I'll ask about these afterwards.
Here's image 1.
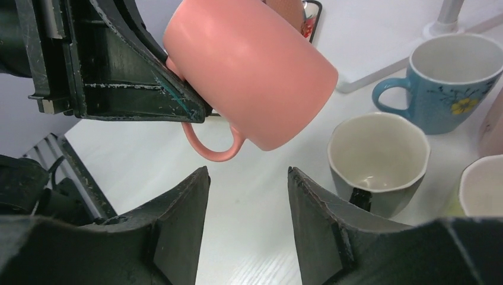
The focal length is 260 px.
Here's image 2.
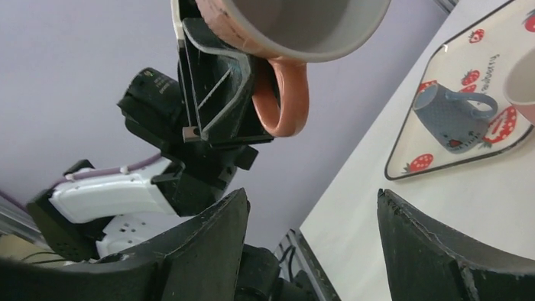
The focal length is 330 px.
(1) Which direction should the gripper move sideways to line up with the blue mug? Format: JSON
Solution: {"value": "right"}
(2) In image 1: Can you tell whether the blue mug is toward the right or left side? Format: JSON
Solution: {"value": "right"}
